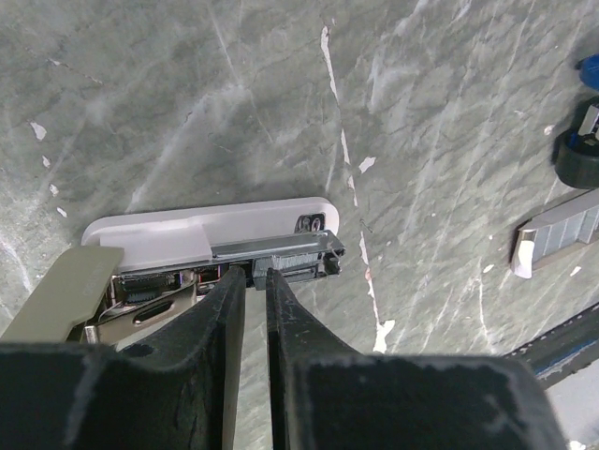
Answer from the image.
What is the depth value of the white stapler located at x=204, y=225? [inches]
Approx. 6.1 inches

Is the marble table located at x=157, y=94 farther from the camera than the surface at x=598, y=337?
No

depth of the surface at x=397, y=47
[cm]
Approx. 15.9 centimetres

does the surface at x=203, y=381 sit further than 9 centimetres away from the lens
No

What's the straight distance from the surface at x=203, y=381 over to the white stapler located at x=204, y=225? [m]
Approx. 0.097 metres

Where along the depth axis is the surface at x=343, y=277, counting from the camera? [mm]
Approx. 220 millimetres

